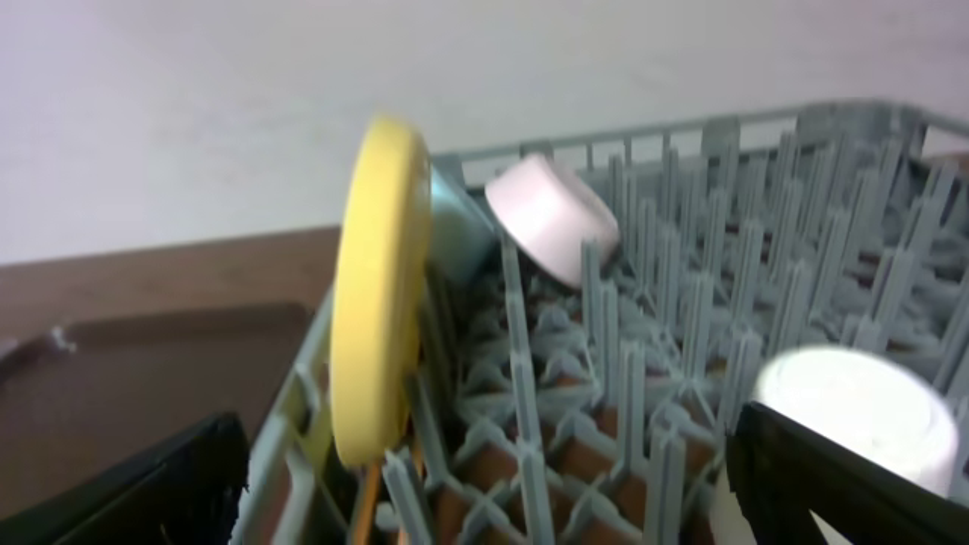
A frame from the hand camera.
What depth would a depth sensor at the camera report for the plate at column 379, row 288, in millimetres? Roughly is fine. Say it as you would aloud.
One hundred eighty-four millimetres.

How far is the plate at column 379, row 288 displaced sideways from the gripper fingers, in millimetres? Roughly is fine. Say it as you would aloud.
Left by thirty-eight millimetres.

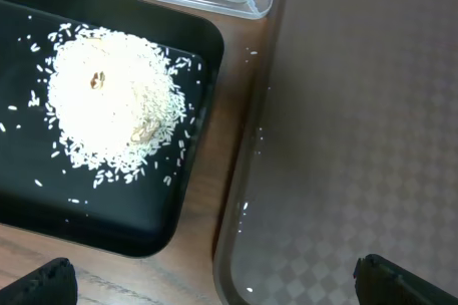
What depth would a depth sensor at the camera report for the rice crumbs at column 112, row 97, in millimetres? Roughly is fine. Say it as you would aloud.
Two hundred sixty-nine millimetres.

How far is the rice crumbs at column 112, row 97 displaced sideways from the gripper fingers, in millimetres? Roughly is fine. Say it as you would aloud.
Left by eighty-three millimetres.

